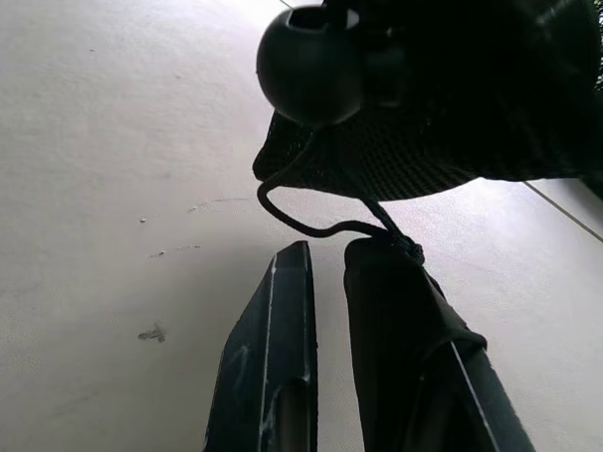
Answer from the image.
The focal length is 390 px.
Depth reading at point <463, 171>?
Approx. 8.5 centimetres.
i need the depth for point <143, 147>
Approx. 17.2 centimetres.
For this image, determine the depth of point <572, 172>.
Approx. 7.2 centimetres.
